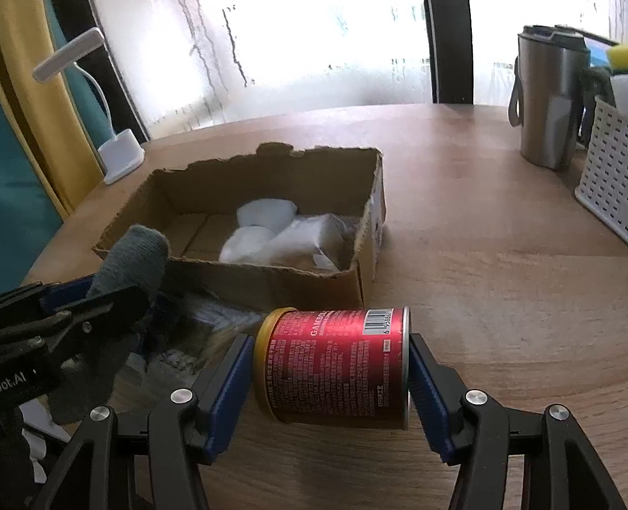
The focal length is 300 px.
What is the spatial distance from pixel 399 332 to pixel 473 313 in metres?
0.114

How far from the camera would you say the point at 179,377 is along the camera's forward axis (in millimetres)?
174

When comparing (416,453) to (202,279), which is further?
(202,279)

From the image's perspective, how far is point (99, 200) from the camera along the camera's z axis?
491 millimetres

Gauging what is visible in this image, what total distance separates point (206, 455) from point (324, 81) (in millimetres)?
613

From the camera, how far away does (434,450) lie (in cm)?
6.9

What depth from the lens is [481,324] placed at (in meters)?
0.177

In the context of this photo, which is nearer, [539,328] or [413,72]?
[539,328]

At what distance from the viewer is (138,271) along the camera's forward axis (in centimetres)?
14.1

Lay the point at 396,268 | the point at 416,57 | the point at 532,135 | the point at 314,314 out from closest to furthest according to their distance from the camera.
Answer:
1. the point at 314,314
2. the point at 396,268
3. the point at 532,135
4. the point at 416,57

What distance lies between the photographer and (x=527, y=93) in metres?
0.232

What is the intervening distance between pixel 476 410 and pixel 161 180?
0.360m

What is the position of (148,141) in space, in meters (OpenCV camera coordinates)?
(-0.440, -0.299, 0.664)

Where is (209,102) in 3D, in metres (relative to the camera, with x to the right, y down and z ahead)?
(-0.250, -0.359, 0.611)

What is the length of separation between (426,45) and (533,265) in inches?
17.89

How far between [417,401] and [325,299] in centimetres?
9.3

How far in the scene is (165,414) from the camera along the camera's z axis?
68mm

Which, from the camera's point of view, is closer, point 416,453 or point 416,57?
point 416,453

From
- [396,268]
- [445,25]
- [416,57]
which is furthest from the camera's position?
[416,57]

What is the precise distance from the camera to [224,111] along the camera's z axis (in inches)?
24.51

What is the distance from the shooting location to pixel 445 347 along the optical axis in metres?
0.175

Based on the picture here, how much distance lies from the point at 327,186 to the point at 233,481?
0.788ft

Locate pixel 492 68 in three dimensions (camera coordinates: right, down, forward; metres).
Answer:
(0.305, -0.328, 0.378)
